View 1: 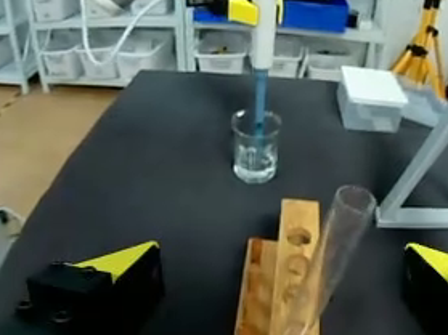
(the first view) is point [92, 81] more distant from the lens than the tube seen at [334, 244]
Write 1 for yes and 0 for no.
1

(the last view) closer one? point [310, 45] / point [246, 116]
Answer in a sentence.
Between point [310, 45] and point [246, 116], the one closer to the camera is point [246, 116].

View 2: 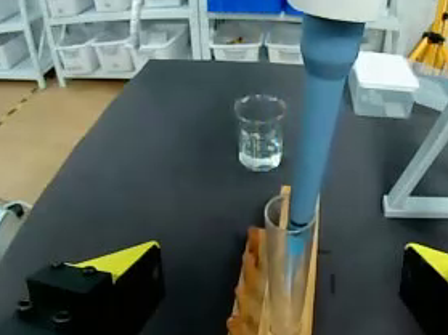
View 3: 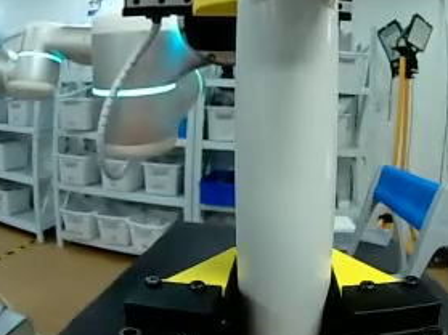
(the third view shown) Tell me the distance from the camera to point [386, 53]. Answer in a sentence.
The picture puts point [386, 53] at a depth of 2.27 m.

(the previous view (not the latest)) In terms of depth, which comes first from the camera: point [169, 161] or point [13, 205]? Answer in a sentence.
In the depth comparison of point [169, 161] and point [13, 205], the closer one is point [169, 161].

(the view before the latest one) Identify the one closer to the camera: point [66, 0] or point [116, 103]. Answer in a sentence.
Depth-wise, of point [66, 0] and point [116, 103], the nearer is point [116, 103].

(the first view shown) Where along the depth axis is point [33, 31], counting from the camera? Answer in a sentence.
Along the camera's viewing axis, point [33, 31] is 2.00 m out.

